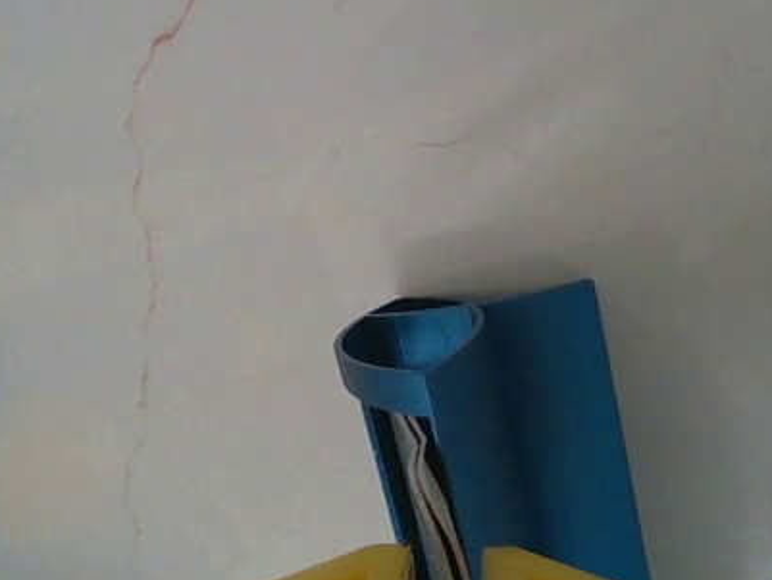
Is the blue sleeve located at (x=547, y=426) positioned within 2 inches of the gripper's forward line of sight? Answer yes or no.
yes

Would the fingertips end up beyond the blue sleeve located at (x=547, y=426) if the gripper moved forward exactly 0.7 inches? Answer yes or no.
no

